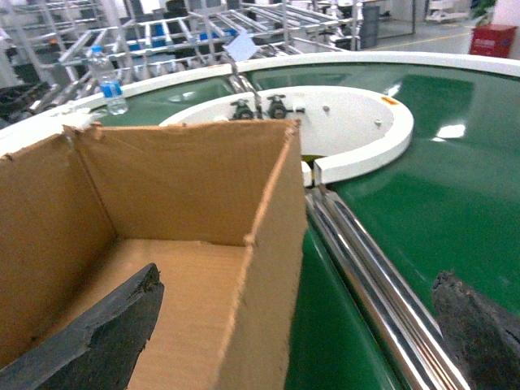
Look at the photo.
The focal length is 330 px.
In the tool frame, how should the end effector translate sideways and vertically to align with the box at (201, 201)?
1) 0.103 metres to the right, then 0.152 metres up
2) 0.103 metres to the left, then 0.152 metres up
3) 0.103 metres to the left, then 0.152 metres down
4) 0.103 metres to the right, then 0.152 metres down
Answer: 3) 0.103 metres to the left, then 0.152 metres down
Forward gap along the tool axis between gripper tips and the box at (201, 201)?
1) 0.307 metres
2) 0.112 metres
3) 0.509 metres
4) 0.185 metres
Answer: 1) 0.307 metres
